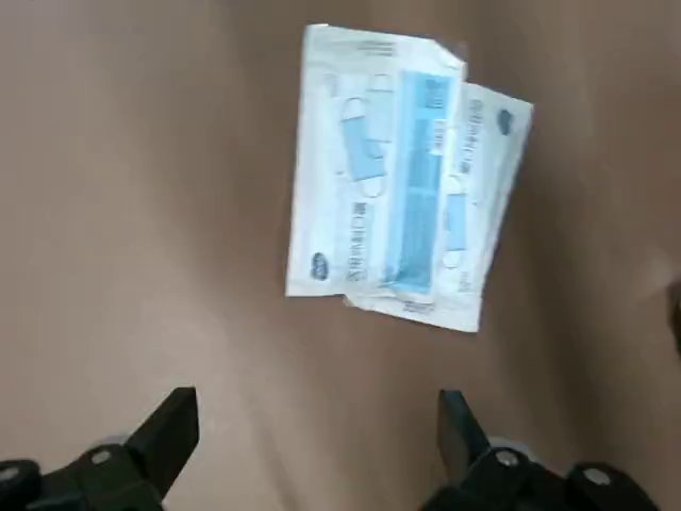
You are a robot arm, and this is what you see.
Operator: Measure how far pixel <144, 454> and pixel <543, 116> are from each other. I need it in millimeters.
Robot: My estimate is 472 mm.
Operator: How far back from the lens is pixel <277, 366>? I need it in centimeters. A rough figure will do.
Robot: Roughly 41 cm from the viewpoint.
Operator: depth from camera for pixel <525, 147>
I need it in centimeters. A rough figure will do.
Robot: Pixel <525, 147> sits about 44 cm away.
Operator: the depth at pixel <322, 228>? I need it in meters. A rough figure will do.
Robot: 0.39 m or so.
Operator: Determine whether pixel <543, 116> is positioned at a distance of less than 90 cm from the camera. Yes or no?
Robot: Yes
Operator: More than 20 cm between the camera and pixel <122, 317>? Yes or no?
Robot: Yes
